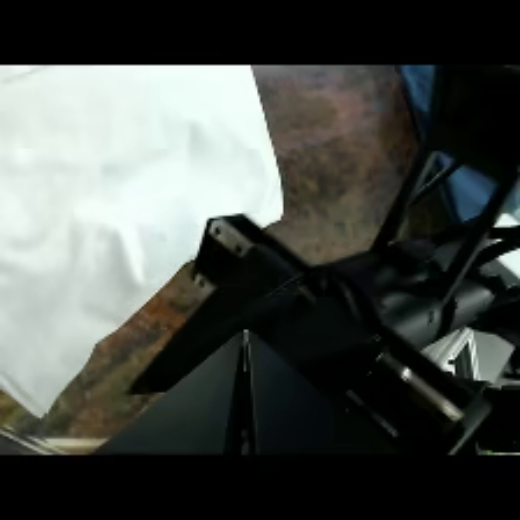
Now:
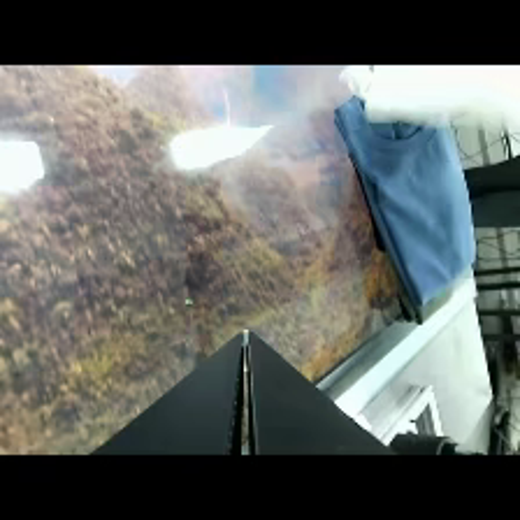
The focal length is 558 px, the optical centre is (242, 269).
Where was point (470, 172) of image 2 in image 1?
out of view
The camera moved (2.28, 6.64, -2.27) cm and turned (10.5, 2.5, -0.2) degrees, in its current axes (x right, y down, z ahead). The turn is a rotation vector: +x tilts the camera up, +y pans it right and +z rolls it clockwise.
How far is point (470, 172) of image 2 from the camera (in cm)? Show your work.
Same point in image 1: out of view, so can't triangulate
Estimated depth ≈ 219.3 cm
